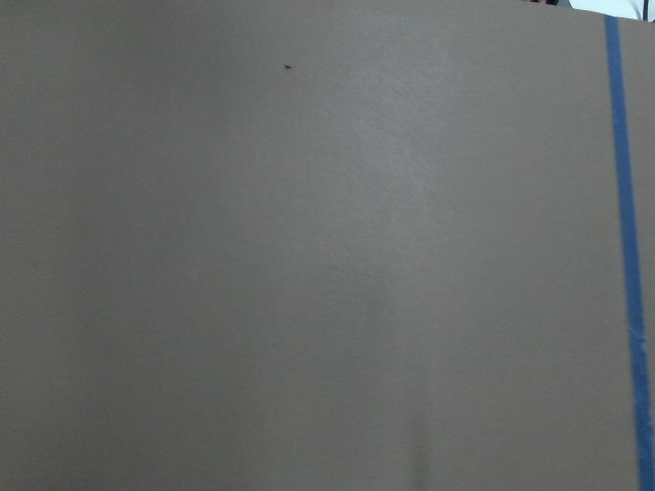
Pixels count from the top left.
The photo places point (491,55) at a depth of 31.0 cm.
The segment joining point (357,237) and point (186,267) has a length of 9.3 cm.
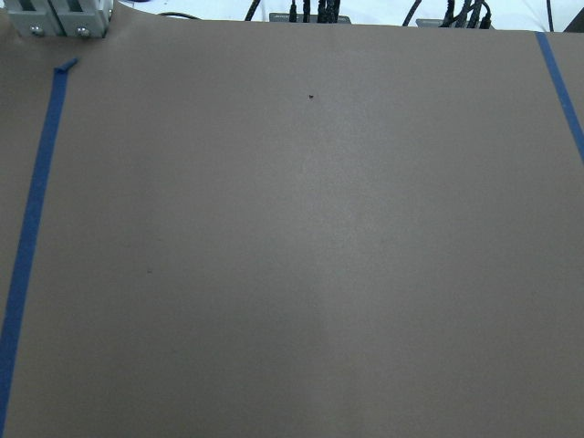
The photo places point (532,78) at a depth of 36.1 cm.
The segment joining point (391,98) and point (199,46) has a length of 15.9 cm.
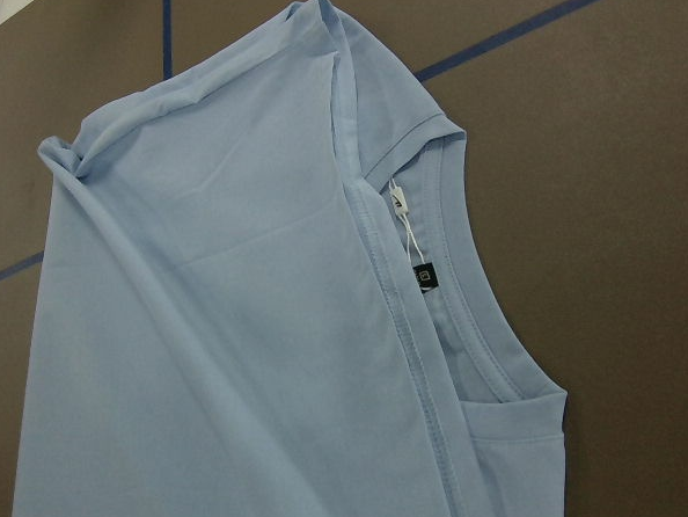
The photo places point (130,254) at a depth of 41.8 cm.
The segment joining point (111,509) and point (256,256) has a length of 18.7 cm.
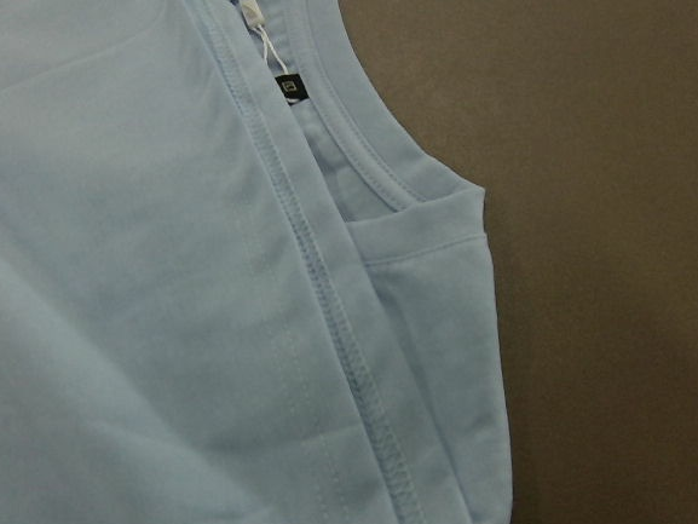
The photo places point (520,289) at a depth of 18.2 cm.
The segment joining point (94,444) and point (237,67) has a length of 16.2 cm.
